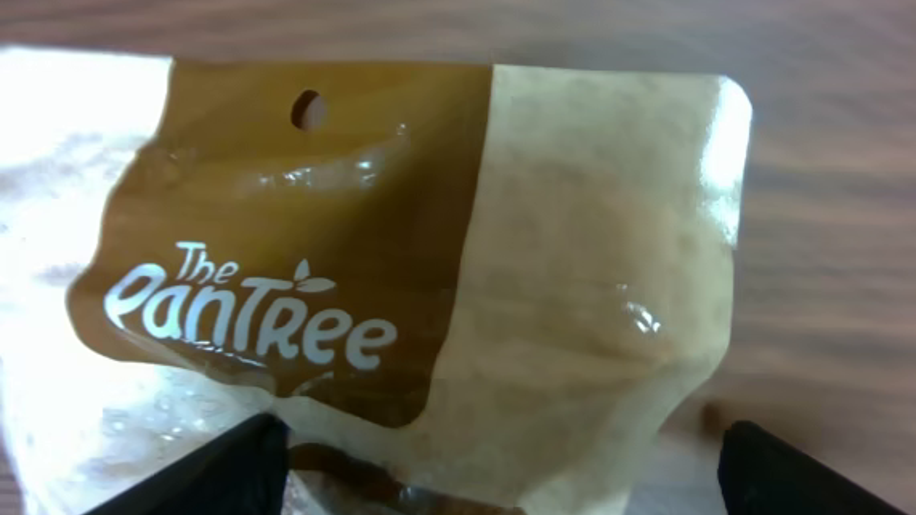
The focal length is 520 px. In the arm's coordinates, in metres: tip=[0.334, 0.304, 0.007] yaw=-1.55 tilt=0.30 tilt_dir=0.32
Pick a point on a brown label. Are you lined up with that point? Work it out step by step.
Brown label: at (268, 278)
Spot straight below the gripper: (511, 426)
Error right in the image ≈ -0.051 m
Error up in the image ≈ 0.027 m
Image right, in the arm's axes = (cos(yaw), sin(yaw)) = (cos(-1.55), sin(-1.55)) = (0.021, -1.000)
Image up, in the arm's axes = (-sin(yaw), cos(yaw)) = (1.000, 0.021)
Move = error right × image right + error up × image up = -0.051 × (0.021, -1.000) + 0.027 × (1.000, 0.021) = (0.026, 0.052) m
New position = tip + move = (0.334, 0.304) + (0.026, 0.052) = (0.360, 0.356) m
Length of the move = √(0.026² + 0.052²) = 0.058 m
Lined up (within 0.02 m)? 0.058 ≥ 0.02, so no
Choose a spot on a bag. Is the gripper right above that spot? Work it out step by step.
Bag: at (390, 251)
Spot straight below the gripper: (511, 426)
Error right in the image ≈ -0.025 m
Error up in the image ≈ 0.033 m
Image right, in the arm's axes = (cos(yaw), sin(yaw)) = (cos(-1.55), sin(-1.55)) = (0.021, -1.000)
Image up, in the arm's axes = (-sin(yaw), cos(yaw)) = (1.000, 0.021)
Move = error right × image right + error up × image up = -0.025 × (0.021, -1.000) + 0.033 × (1.000, 0.021) = (0.032, 0.026) m
New position = tip + move = (0.334, 0.304) + (0.032, 0.026) = (0.366, 0.330) m
Length of the move = √(0.032² + 0.026²) = 0.041 m
Lined up (within 0.02 m)? 0.041 ≥ 0.02, so no
